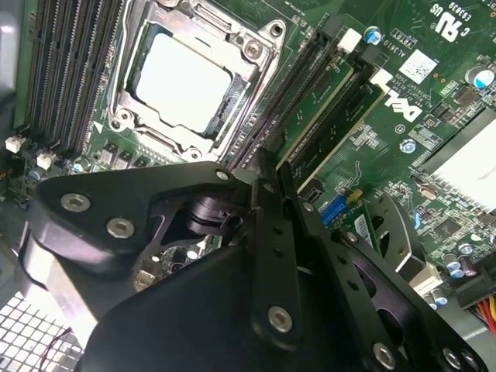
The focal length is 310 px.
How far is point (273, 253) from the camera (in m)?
0.09
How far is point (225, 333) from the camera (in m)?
0.06
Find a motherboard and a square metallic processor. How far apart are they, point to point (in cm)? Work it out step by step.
Motherboard: at (370, 94), depth ≈ 13.4 cm
Square metallic processor: at (181, 84), depth ≈ 16.0 cm
Difference in the image plane ≈ 8.9 cm
Depth difference = 16.0 − 13.4 = 2.6 cm
Distance = √(difference in the image plane² + depth difference²) = √(8.9² + 2.6²) = 9.3 cm
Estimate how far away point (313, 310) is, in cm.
8.1
